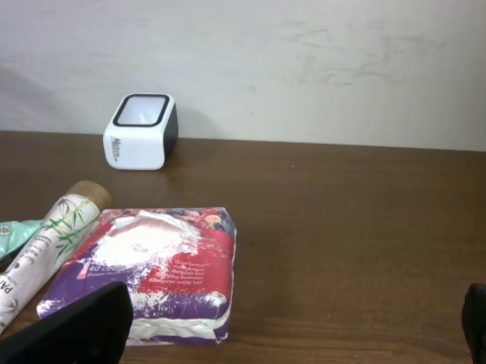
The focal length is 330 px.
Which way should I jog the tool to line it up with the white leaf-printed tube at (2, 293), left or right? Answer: left
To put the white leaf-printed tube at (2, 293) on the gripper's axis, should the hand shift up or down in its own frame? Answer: down
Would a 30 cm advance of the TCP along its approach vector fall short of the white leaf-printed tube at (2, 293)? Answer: no
